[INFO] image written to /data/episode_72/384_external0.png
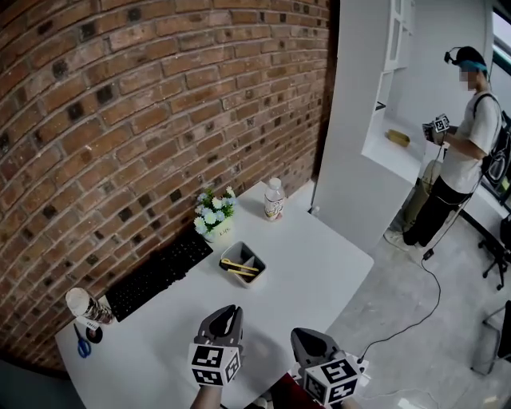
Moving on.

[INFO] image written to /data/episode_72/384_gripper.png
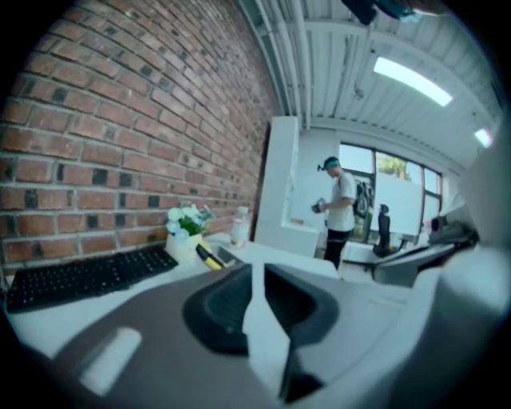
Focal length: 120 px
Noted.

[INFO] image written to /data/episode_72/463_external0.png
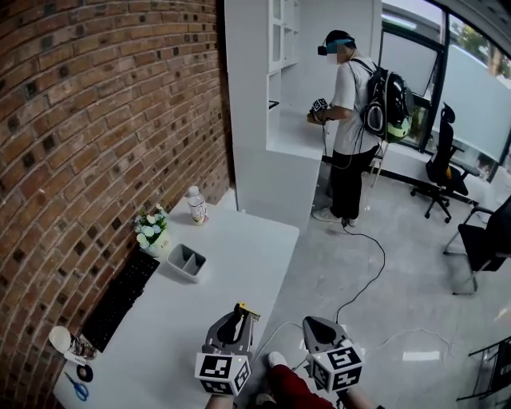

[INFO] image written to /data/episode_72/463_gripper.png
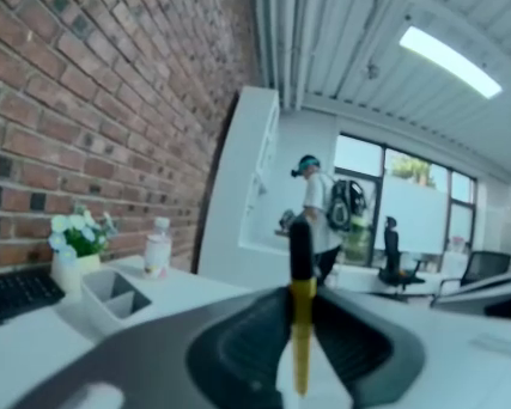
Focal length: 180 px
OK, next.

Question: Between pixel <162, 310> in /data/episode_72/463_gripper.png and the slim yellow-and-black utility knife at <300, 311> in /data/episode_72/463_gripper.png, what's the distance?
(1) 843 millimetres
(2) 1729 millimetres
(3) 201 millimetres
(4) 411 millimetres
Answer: 4

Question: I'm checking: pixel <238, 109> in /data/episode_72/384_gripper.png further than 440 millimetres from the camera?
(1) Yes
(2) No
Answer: 1

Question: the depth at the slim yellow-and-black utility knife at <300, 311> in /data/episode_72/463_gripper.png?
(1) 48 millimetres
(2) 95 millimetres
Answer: 2

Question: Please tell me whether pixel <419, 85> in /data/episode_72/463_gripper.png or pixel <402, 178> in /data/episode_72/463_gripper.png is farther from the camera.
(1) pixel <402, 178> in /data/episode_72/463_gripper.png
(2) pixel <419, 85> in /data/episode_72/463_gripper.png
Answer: 1

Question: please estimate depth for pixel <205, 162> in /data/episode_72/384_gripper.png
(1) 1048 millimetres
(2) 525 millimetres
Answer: 2

